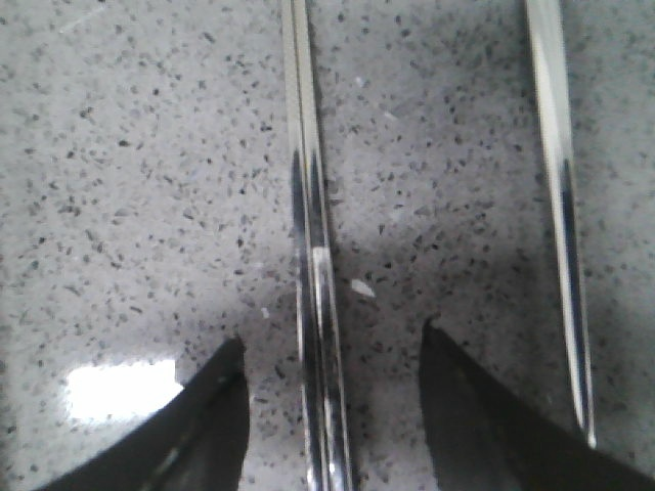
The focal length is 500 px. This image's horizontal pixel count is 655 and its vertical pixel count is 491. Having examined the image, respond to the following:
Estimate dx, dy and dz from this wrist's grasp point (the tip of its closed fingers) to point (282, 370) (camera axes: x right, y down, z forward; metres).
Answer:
(-0.015, 0.006, 0.025)

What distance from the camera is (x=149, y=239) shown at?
0.14 meters

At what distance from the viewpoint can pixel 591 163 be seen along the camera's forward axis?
0.14 m

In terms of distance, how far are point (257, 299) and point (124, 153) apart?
0.184ft

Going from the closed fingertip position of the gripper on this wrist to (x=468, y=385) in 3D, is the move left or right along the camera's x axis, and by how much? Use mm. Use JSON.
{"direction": "right", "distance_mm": 22}

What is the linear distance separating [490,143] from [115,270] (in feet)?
0.36

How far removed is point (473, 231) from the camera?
0.14m

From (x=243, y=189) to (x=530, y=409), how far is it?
0.304 ft

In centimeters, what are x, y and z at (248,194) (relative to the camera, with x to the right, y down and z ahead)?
(-2.2, -1.1, 14.3)

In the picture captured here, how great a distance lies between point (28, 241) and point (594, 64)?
0.17 metres

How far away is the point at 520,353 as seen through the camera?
13.8 centimetres

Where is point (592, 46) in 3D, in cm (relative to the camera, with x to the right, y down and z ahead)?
(7.3, -5.1, 13.9)

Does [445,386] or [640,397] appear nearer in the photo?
[445,386]

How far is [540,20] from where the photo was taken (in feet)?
0.46

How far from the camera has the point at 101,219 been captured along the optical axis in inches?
5.68

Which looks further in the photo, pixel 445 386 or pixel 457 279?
pixel 457 279

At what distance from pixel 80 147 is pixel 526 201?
0.13 meters

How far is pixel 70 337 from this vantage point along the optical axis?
144 mm

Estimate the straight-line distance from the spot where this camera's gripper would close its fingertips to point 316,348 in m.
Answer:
0.02

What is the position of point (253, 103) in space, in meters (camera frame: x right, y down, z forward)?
(-0.020, -0.037, 0.143)

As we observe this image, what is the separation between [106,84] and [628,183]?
5.81 inches

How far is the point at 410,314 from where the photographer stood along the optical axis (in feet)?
0.46

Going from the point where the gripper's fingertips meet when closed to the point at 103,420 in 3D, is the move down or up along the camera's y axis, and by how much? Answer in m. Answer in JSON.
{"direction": "down", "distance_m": 0.021}

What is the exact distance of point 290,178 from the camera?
0.14m
